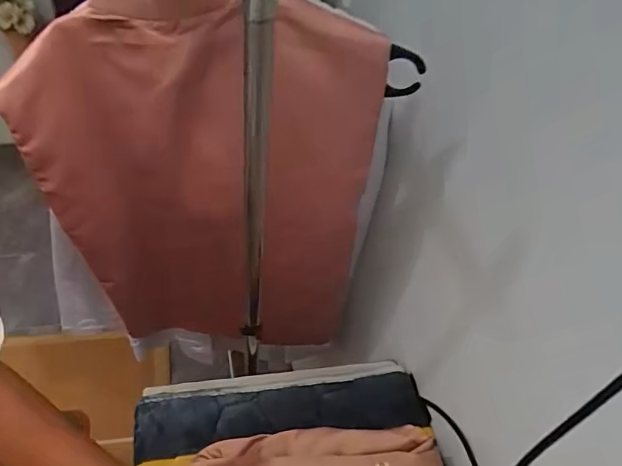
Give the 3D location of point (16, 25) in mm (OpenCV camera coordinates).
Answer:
(-1258, -884, 1900)

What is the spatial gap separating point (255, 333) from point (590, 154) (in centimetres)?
56.1

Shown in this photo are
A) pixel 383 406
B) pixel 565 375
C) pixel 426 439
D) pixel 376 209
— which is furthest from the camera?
pixel 376 209

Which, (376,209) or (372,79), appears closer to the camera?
(372,79)

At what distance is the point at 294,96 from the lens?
0.508m

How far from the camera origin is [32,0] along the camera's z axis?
6.134ft

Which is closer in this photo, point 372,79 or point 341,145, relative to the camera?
point 372,79

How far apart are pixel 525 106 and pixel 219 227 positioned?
43.7 centimetres

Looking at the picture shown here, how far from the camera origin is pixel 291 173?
60.8 centimetres

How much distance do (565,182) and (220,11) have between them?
586 mm

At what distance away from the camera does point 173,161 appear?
54.4 cm

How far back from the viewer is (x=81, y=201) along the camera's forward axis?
609mm

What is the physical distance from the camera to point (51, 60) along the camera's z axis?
1.529ft

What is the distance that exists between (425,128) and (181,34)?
333mm

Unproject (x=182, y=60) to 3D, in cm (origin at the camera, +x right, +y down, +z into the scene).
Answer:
(-14.5, -18.9, 51.9)

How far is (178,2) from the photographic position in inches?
17.95

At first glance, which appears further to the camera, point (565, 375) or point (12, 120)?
point (12, 120)

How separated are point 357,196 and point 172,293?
361 mm

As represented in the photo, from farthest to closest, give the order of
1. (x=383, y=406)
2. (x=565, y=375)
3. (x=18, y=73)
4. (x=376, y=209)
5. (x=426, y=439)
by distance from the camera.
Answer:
1. (x=376, y=209)
2. (x=383, y=406)
3. (x=426, y=439)
4. (x=18, y=73)
5. (x=565, y=375)

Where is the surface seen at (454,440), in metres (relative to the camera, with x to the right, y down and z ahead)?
(0.189, 0.281, 0.627)

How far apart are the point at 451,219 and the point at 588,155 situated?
0.674 ft

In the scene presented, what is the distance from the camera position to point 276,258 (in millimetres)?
752

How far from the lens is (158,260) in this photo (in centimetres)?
71.3
